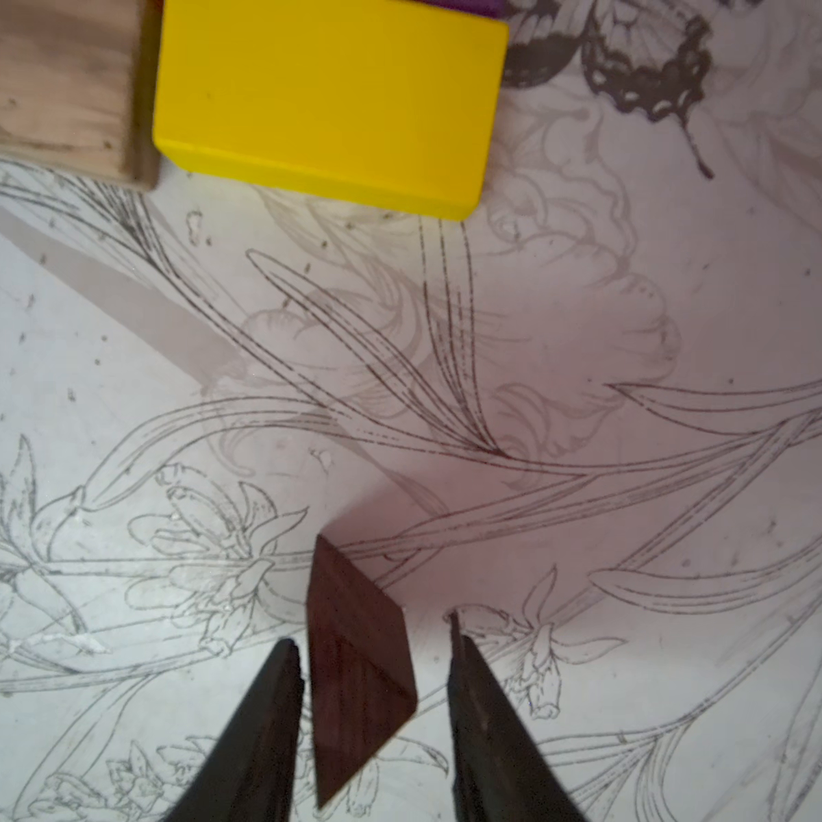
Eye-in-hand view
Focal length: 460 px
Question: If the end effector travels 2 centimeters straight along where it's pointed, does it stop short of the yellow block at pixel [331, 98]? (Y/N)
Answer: Y

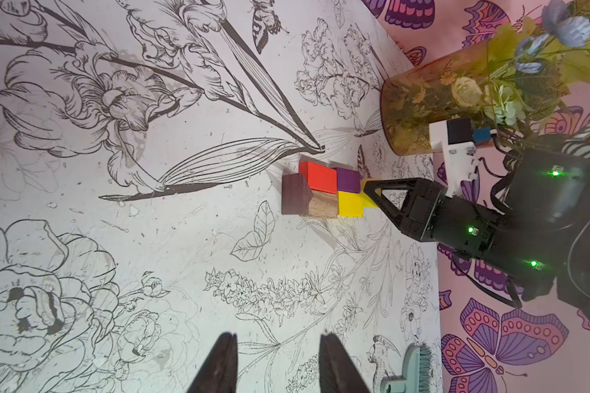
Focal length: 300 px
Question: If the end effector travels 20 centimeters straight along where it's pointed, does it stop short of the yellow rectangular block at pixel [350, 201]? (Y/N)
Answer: Y

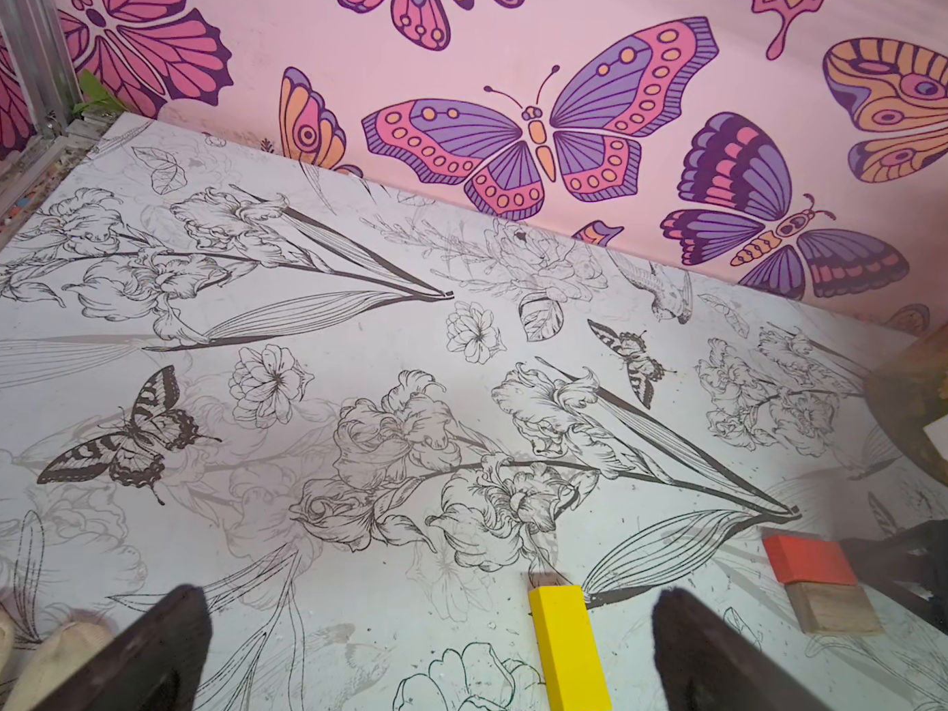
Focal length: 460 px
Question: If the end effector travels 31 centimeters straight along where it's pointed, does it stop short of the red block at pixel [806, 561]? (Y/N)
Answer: N

